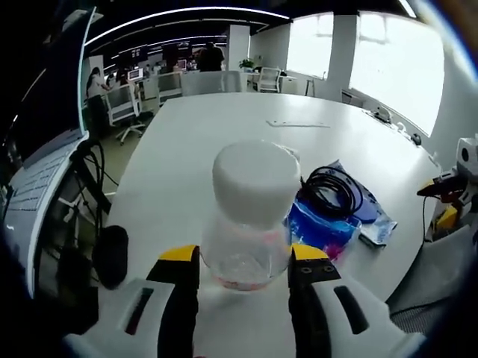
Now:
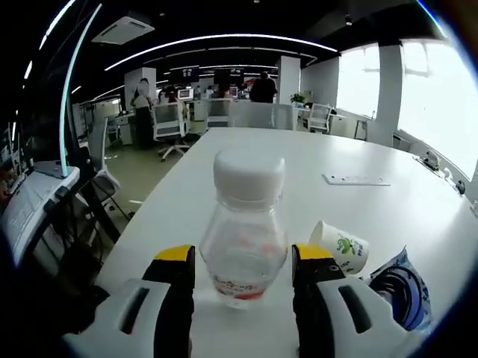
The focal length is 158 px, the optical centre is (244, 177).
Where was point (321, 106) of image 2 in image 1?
[271, 69]
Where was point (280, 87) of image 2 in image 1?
[229, 55]
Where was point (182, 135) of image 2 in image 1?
[137, 115]
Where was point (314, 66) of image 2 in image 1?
[264, 33]
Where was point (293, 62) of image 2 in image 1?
[242, 30]
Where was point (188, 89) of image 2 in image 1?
[137, 69]
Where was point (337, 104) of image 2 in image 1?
[287, 67]
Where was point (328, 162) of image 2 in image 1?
[271, 113]
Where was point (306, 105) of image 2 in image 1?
[255, 69]
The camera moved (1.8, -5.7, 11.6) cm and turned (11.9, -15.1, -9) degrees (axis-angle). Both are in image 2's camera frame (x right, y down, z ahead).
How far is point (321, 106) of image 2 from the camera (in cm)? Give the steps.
In image 1: (271, 69)
Lens distortion: too large to triangulate
Depth by eye ≈ 264.4 cm
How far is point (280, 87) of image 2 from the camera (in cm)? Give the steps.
In image 1: (229, 55)
Lens distortion: too large to triangulate
Depth by eye ≈ 486.1 cm
